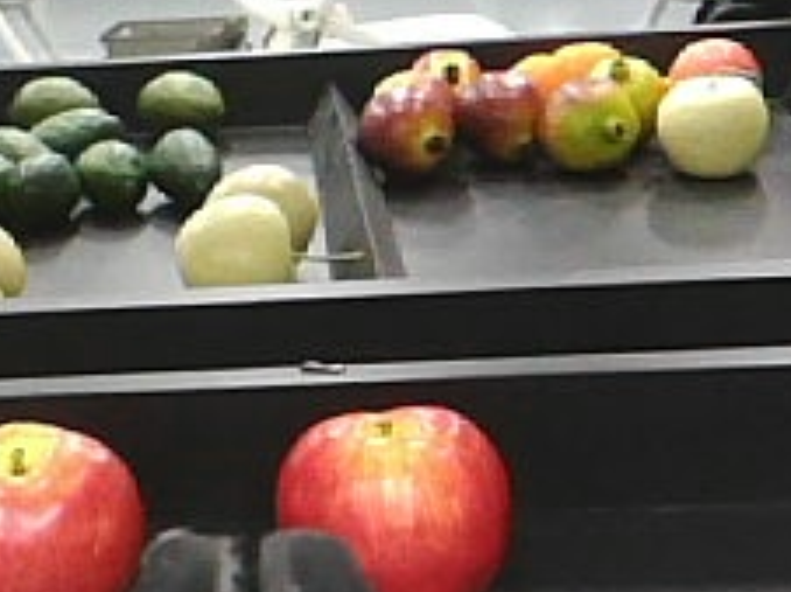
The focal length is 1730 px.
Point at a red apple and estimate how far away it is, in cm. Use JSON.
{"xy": [411, 485], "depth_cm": 69.4}
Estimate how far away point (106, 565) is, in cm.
71.2
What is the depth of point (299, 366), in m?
0.84
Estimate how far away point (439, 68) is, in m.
1.48
